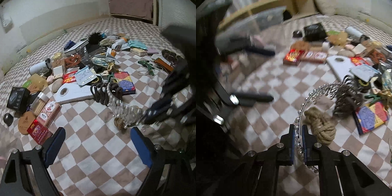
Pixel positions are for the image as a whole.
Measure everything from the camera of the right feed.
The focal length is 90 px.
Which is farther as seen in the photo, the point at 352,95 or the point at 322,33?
the point at 322,33

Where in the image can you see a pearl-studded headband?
[302, 105]

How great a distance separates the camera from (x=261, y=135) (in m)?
0.20

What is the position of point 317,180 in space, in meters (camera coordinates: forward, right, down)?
(0.122, 0.044, 0.157)

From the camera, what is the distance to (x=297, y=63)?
0.30 metres

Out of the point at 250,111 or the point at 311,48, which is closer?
the point at 250,111

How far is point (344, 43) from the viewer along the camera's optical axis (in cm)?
31.9

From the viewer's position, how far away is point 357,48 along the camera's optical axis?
0.906ft

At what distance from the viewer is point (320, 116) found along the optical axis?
165 millimetres

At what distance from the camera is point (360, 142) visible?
0.461ft

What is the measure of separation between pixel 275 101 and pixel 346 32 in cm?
52.0

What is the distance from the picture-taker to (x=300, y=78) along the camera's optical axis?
0.27m

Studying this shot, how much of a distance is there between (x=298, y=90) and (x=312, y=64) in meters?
0.12

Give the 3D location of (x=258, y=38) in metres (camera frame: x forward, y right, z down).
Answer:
(0.357, -0.176, -0.288)

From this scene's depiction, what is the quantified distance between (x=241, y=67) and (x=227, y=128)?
0.745 ft

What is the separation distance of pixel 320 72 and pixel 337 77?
0.180ft

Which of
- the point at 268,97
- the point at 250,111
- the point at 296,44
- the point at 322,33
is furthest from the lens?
the point at 296,44

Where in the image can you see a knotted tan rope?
(321,128)

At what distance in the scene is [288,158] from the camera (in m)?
0.07
